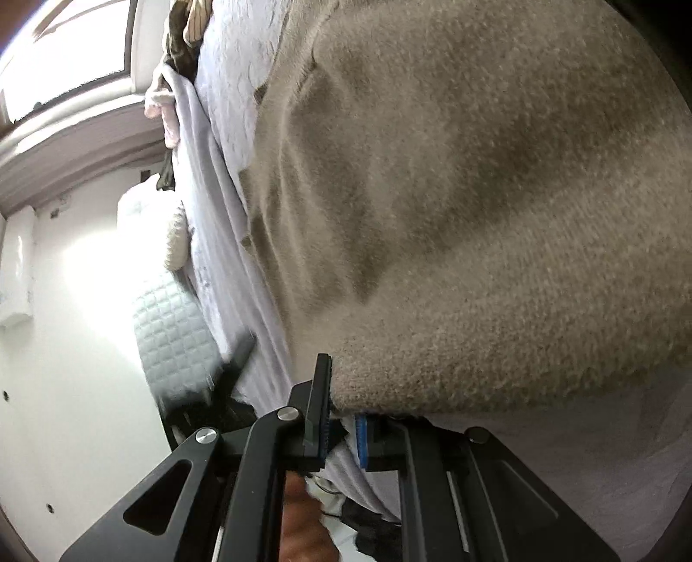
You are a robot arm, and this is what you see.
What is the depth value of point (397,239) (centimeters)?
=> It's roughly 12.2 centimetres from the lens.
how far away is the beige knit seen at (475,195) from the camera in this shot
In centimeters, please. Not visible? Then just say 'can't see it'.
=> Maybe 8.4 centimetres.
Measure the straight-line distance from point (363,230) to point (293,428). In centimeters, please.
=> Around 10.2 centimetres.
